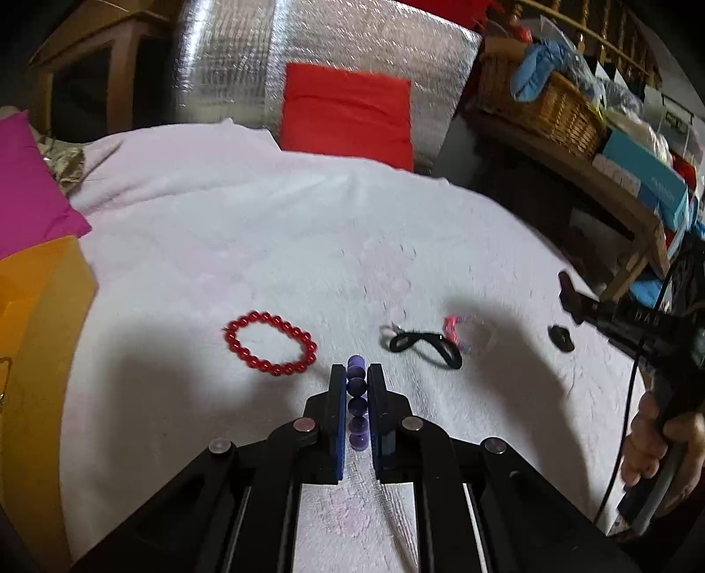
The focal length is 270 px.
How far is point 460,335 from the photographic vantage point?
0.236 metres

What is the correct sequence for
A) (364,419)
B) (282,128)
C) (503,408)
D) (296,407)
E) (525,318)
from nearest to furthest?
1. (364,419)
2. (296,407)
3. (503,408)
4. (525,318)
5. (282,128)

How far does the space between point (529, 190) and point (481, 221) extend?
624mm

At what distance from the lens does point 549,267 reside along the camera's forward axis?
43.4 cm

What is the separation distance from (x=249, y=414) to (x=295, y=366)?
1.90 inches

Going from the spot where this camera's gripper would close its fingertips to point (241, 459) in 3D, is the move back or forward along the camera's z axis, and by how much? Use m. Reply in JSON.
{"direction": "back", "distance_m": 0.066}

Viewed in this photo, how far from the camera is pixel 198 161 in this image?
1.184 feet

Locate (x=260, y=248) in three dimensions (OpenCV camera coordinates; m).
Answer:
(-0.094, -0.056, 0.263)

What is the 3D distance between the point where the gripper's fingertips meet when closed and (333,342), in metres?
0.076

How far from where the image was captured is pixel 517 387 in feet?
0.674

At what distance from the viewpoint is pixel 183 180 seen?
1.132 feet

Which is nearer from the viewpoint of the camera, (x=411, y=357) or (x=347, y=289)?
(x=411, y=357)

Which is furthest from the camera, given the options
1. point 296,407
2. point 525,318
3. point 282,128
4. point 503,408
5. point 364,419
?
point 282,128

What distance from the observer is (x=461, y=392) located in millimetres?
193

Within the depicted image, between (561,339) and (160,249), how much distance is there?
19.14 inches

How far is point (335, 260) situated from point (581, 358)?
0.345 meters

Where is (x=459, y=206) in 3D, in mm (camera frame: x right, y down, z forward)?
(226, -203, 512)

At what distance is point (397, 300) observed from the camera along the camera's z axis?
251 millimetres

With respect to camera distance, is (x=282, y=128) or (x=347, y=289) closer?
(x=347, y=289)

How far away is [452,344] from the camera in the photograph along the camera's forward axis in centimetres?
21.9

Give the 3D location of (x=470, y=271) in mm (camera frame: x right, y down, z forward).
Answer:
(151, -41, 320)

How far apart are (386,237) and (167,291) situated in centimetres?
25.2

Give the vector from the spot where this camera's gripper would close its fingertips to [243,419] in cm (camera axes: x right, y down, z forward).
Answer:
(-6.7, 3.7, 1.7)

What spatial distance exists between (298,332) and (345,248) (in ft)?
0.411

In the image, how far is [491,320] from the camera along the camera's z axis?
0.261 m

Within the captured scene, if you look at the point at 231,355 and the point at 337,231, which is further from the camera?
the point at 337,231

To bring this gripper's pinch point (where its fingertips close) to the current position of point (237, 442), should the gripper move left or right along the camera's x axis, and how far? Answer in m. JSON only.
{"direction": "left", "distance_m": 0.068}
